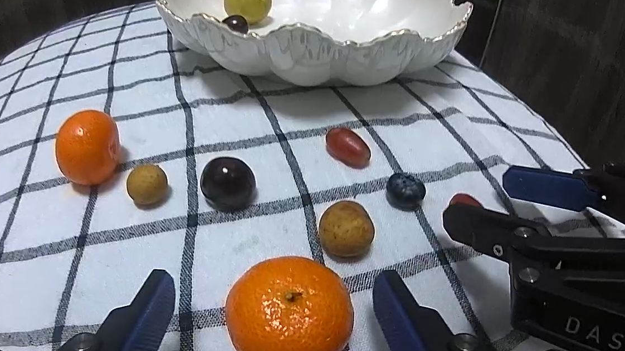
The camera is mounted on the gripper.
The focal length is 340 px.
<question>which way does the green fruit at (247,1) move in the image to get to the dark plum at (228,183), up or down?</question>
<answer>down</answer>
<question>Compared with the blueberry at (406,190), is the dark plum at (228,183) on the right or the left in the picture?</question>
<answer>left</answer>
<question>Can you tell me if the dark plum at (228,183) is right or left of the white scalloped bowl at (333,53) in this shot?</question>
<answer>left</answer>
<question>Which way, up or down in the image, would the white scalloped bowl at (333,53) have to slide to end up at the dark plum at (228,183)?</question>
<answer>down</answer>
